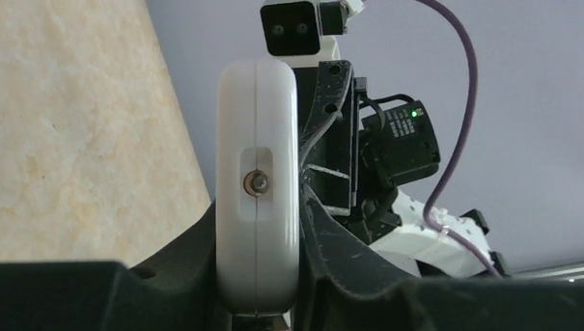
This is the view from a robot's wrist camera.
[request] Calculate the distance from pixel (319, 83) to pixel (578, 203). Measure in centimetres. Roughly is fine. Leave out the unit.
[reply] 85
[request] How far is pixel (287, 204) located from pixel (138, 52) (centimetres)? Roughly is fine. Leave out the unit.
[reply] 65
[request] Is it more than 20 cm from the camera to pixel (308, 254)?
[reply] no
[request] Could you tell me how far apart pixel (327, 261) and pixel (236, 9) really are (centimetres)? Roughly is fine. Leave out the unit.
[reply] 78
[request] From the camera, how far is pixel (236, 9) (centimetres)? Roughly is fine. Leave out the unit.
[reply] 78
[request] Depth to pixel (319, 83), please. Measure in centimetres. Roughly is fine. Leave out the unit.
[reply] 27
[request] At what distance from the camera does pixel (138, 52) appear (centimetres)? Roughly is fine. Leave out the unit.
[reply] 66
